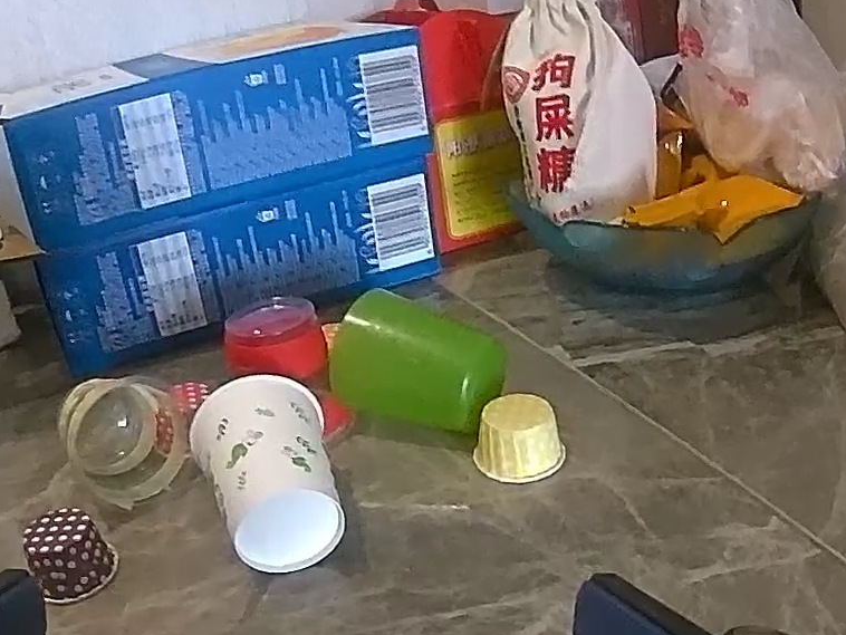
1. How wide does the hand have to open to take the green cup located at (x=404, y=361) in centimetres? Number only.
6.0
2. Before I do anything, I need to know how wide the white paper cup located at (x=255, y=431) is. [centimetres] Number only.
5.3
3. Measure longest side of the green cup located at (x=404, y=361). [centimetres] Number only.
9.0
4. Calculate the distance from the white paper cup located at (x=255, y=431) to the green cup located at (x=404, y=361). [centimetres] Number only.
9.9
